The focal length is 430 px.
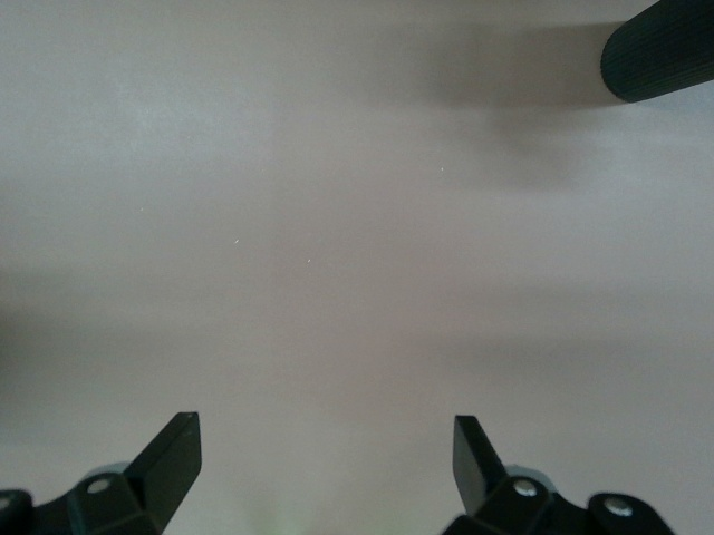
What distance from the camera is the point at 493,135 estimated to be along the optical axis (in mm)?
548

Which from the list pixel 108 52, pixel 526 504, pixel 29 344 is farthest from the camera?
pixel 29 344

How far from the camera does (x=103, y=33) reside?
1.731 ft

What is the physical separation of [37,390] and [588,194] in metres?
0.817

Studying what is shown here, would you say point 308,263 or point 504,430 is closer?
point 308,263

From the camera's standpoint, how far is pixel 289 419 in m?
0.627

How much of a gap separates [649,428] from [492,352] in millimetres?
266

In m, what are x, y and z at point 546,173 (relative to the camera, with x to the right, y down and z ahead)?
(0.241, -0.124, 0.557)

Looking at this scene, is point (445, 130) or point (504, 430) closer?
point (445, 130)

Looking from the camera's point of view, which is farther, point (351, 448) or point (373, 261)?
point (351, 448)

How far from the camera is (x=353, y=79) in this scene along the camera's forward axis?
536mm

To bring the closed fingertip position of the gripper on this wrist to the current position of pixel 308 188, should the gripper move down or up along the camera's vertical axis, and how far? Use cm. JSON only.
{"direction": "up", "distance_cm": 16.4}

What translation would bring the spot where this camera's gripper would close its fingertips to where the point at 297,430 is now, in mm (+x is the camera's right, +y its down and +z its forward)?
(-81, 177, 467)

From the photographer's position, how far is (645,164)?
554mm

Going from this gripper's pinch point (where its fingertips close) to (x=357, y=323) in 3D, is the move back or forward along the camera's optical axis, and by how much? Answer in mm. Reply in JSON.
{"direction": "forward", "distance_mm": 434}

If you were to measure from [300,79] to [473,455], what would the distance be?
0.517 m

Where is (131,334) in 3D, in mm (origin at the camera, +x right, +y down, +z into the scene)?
(-322, 93, 604)

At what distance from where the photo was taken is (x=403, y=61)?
53.2 cm

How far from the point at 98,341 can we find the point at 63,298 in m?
0.076

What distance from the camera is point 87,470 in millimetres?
646

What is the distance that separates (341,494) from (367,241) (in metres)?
0.388

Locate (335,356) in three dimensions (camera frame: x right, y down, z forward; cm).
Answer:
(-3.5, 12.2, 60.8)

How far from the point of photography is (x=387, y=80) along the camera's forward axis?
536 mm

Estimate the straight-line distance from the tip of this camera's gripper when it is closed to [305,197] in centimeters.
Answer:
43.4

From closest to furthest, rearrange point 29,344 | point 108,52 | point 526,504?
point 526,504 → point 108,52 → point 29,344

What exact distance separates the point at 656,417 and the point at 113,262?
801 mm

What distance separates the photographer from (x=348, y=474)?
645 mm
